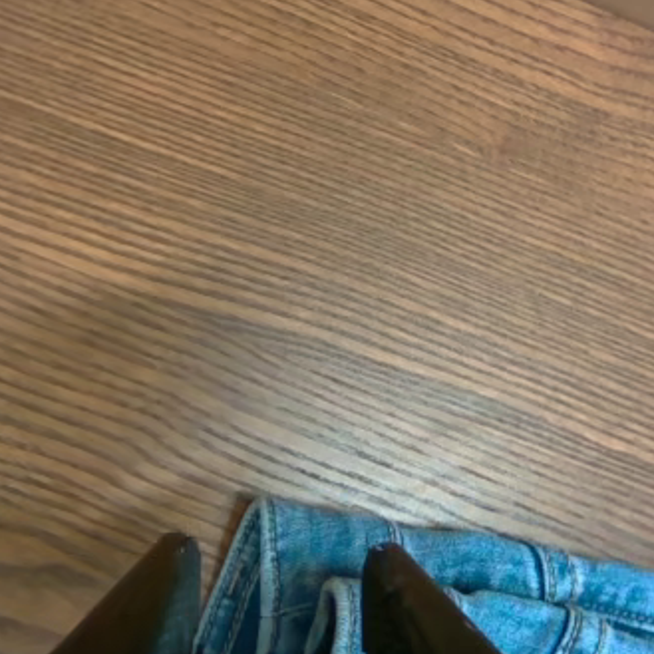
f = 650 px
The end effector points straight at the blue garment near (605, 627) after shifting 9 cm right and 8 cm down.
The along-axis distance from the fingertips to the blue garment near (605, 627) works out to 5 cm.
